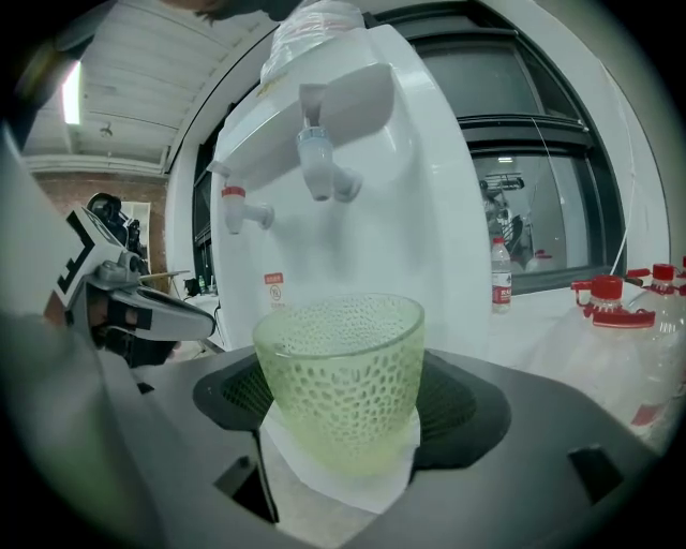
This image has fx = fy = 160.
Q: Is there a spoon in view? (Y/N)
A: N
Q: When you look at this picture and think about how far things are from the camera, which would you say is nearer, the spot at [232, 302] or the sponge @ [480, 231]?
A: no sponge visible
Q: What depth would a depth sensor at the camera report for the blue tap @ [318, 162] (inches)? No need to be exact. Just the number.
A: 4
